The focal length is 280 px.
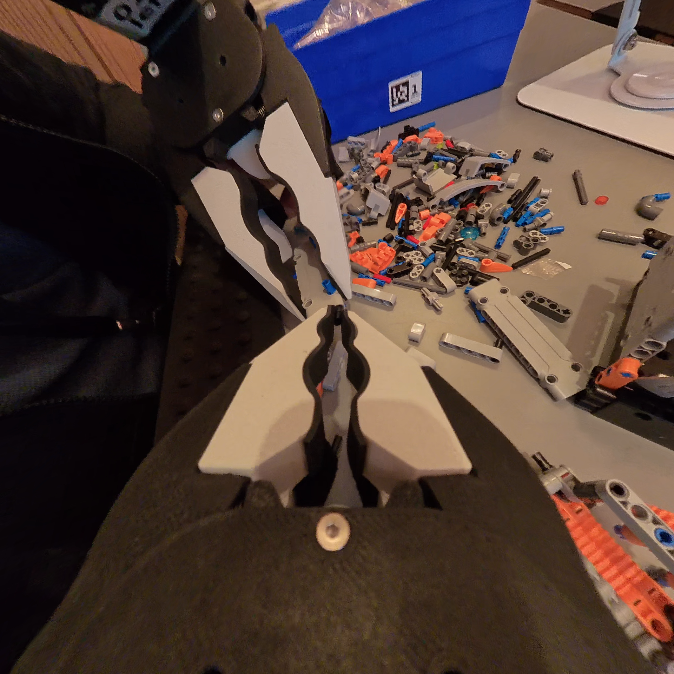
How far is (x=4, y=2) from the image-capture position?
1.344 feet

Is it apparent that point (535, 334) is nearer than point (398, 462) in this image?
No

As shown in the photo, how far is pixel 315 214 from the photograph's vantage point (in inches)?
5.94

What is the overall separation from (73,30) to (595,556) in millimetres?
846

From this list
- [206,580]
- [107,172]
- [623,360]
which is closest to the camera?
[206,580]

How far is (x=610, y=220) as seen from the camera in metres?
0.23

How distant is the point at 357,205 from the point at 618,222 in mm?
222

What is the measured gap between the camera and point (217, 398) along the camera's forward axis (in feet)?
0.27

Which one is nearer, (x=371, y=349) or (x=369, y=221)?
(x=371, y=349)

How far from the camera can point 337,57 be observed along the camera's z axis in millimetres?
301

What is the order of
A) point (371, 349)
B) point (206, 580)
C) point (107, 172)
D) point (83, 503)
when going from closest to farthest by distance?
point (206, 580) → point (371, 349) → point (83, 503) → point (107, 172)

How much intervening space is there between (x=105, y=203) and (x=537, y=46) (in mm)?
583

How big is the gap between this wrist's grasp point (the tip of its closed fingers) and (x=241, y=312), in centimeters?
11.4

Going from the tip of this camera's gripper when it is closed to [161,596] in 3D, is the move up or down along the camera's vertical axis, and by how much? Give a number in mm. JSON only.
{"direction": "down", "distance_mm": 53}

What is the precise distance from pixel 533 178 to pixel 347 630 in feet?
1.12

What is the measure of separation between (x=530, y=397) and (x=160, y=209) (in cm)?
34.4

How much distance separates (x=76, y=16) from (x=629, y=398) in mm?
811

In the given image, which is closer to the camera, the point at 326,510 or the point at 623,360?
the point at 326,510

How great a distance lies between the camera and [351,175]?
325 mm

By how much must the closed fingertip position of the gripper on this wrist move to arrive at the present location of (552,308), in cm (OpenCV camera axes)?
(14.9, -0.5, 4.4)

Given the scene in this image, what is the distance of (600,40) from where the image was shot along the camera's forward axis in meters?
0.37

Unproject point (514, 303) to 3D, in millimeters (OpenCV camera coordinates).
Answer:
(122, -23, 194)

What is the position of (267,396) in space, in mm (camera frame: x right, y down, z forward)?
(-20, 17, 82)

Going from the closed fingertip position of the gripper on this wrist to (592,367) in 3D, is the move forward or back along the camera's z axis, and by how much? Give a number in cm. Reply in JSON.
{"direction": "forward", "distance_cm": 2.1}

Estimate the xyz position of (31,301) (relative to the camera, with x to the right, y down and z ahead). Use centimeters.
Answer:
(-19.8, -2.3, 18.3)

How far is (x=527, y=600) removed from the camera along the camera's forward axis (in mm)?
42

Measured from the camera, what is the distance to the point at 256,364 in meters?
0.09
